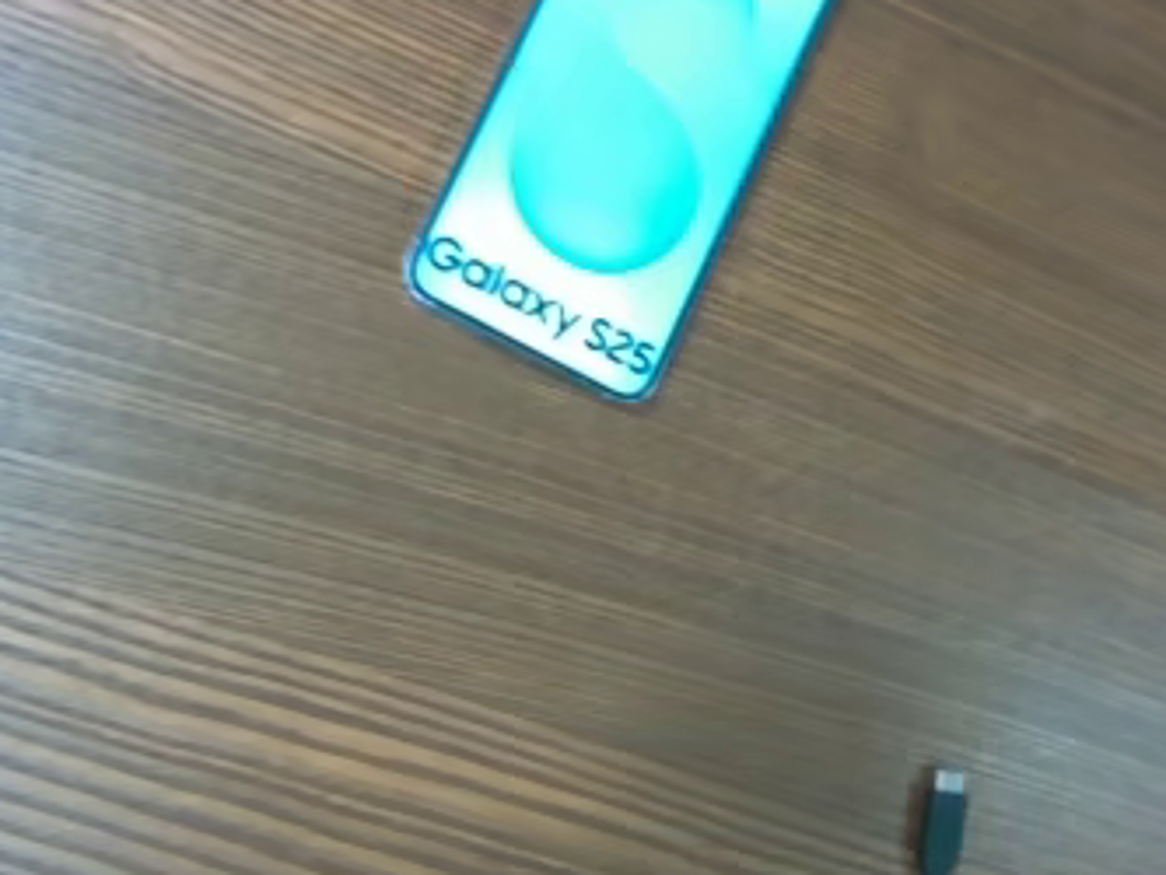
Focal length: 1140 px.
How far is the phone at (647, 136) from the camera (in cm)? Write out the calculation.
Actual span ≈ 6.9 cm
Edges: (504, 64), (745, 185)
Apparent span = √((745 − 504)² + (185 − 64)²) = 270 px
Distance from the camera = focal length × actual span ÷ apparent span = 1140 × 6.9 ÷ 270 = 29.1 cm
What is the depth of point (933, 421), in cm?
32.9
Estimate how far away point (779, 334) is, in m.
0.314
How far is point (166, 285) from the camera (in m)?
0.271
